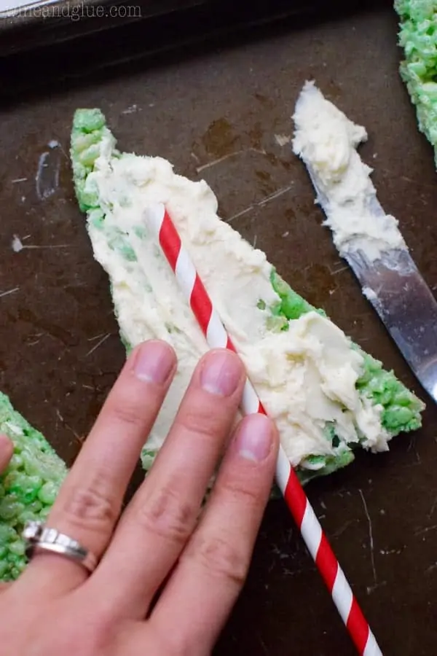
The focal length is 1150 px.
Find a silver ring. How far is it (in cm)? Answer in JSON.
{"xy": [56, 544], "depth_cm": 28.8}
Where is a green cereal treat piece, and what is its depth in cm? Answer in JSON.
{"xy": [277, 315], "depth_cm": 36.2}
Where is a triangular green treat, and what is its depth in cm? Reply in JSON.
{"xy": [266, 310], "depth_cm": 36.2}
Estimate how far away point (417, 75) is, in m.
0.37
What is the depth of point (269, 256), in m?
0.37
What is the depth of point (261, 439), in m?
0.31
